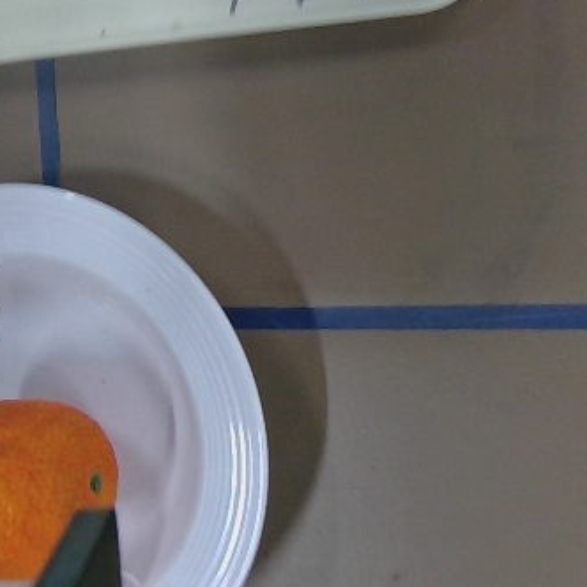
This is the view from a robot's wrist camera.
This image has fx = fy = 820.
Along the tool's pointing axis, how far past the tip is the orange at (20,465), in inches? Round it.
Estimated 6 in.
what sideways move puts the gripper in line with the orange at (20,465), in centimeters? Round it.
Just about 12 cm left.
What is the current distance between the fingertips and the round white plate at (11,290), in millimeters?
I estimate 255 mm.
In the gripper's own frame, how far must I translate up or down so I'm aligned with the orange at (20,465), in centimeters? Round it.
It's 5 cm down.
